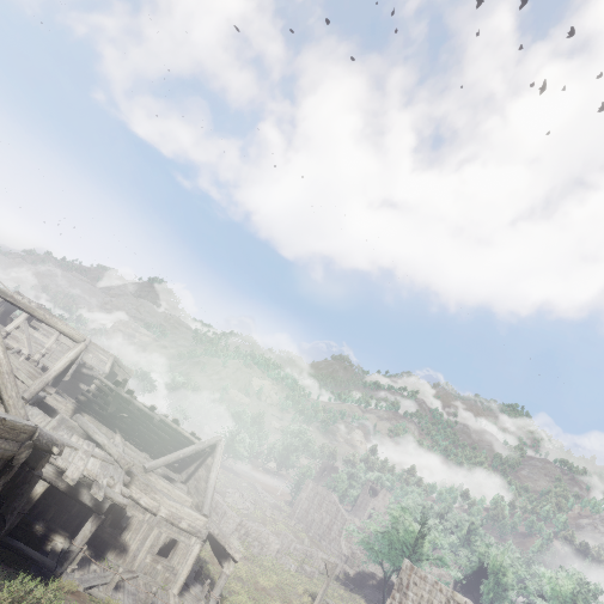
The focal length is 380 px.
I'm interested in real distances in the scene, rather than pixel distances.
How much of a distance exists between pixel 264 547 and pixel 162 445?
666 inches

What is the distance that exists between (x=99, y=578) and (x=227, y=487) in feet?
172

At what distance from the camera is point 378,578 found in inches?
1590

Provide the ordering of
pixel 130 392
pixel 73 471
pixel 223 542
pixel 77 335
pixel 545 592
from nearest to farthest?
1. pixel 73 471
2. pixel 223 542
3. pixel 77 335
4. pixel 130 392
5. pixel 545 592

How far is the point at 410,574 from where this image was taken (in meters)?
21.4

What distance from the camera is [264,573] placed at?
26414mm

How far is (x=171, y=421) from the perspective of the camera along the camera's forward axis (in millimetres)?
22013

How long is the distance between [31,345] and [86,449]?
52.0 ft

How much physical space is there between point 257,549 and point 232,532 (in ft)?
10.3

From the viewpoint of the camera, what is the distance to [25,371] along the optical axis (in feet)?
53.7

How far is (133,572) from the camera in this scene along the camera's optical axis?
15493 mm

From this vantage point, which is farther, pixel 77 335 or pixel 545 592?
pixel 545 592

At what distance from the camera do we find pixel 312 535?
5098 cm

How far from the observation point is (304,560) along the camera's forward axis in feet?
119

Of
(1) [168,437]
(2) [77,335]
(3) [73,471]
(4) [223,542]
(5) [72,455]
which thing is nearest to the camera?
(3) [73,471]

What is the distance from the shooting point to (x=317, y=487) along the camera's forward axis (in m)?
56.1

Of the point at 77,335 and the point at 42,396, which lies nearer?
the point at 42,396

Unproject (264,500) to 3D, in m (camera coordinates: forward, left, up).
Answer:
(64.66, 6.34, -33.91)

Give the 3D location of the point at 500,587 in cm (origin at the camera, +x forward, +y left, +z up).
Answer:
(4062, -2120, -3063)

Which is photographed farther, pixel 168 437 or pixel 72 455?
pixel 168 437

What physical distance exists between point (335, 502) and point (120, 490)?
144ft

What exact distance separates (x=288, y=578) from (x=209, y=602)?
38.9 feet

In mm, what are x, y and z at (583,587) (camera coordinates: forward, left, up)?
(39365, -29055, -29652)
